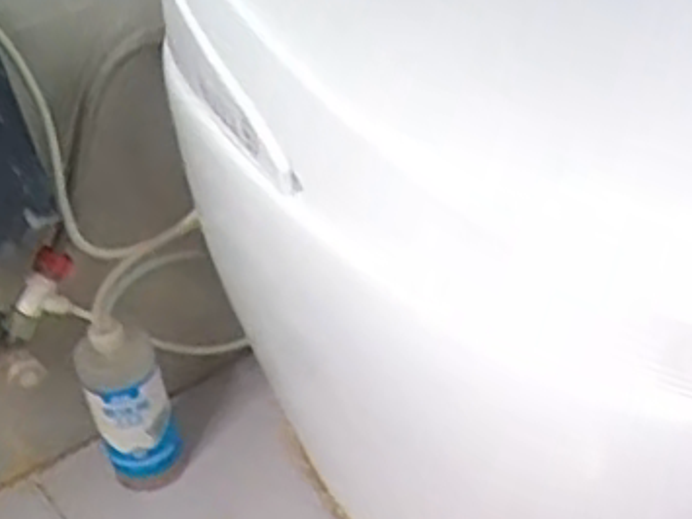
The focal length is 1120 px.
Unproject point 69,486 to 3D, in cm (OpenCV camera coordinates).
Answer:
(-24.3, 20.1, 100.8)

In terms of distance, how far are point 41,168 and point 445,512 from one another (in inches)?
14.75

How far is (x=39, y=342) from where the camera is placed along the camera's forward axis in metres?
0.974

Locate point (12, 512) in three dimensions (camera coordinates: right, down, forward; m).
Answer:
(-0.283, 0.217, 0.980)

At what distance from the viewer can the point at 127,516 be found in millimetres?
968

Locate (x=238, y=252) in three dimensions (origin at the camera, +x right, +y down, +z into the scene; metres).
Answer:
(-0.076, -0.004, 0.826)

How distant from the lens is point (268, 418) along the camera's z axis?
1064mm

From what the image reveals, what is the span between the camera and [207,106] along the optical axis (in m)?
0.740

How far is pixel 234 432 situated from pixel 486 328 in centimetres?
43.6

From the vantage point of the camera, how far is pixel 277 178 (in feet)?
2.218

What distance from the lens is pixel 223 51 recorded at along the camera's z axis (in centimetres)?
68.2

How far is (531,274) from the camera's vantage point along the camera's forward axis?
0.640 meters

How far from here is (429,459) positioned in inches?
30.78

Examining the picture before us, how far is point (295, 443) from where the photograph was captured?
40.58 inches

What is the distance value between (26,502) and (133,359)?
0.171 m

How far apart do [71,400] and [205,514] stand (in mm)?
155
